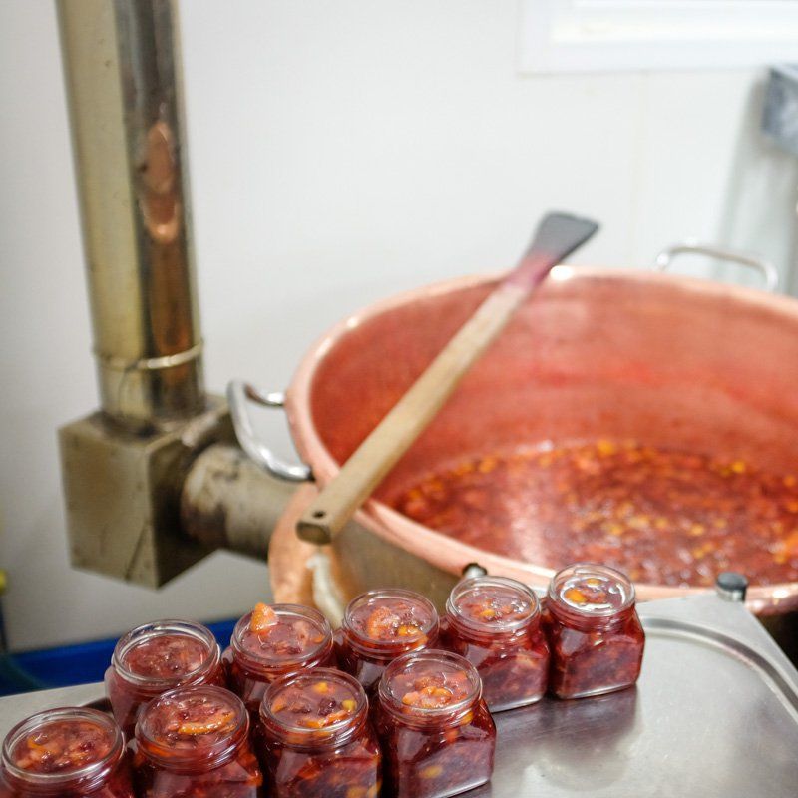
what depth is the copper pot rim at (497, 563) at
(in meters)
1.82 m
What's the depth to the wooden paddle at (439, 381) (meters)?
2.23 m
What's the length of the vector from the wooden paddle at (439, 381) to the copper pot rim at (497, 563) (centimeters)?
46 cm
